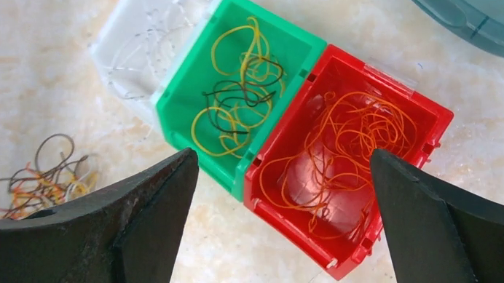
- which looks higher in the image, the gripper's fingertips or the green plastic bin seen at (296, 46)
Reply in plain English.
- In the image, the green plastic bin seen at (296, 46) appears higher than the gripper's fingertips.
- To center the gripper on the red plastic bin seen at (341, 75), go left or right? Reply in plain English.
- Right, no doubt.
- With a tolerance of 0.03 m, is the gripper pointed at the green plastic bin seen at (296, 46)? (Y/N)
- N
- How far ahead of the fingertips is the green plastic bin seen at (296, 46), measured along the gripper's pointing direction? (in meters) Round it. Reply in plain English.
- 0.16 m or so.
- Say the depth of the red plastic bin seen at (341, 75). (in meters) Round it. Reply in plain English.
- Its depth is about 0.29 m.
